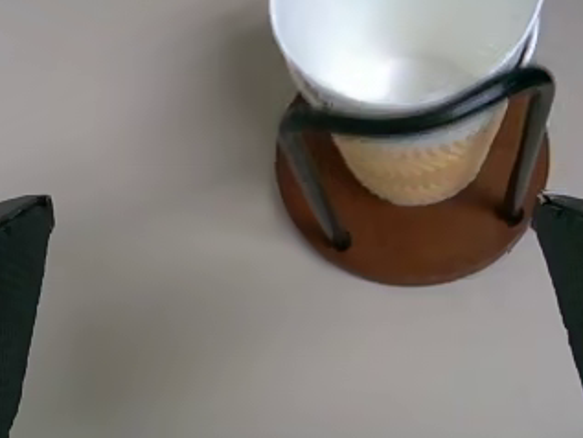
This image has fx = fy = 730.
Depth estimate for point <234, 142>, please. 30.4 centimeters
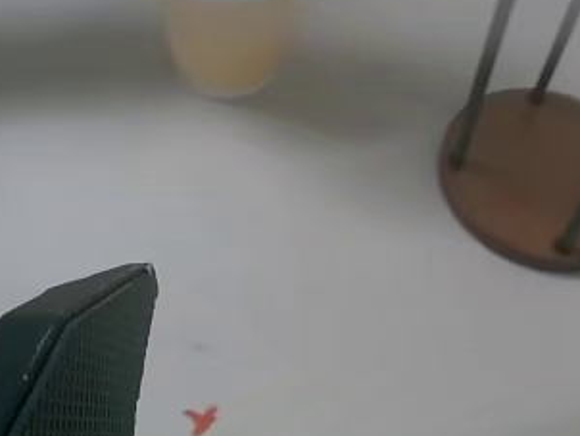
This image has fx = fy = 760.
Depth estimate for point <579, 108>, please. 36.0 centimeters
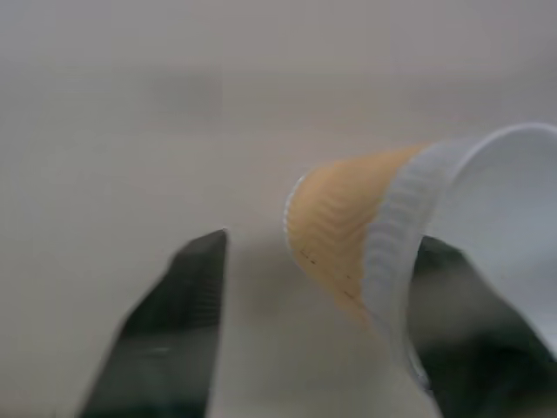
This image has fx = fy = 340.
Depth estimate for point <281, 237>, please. 15.4 centimeters
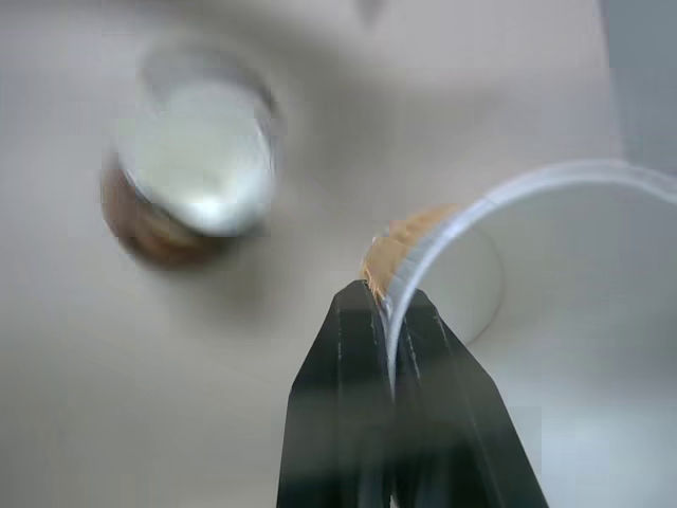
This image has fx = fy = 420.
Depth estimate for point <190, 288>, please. 30.9 centimeters
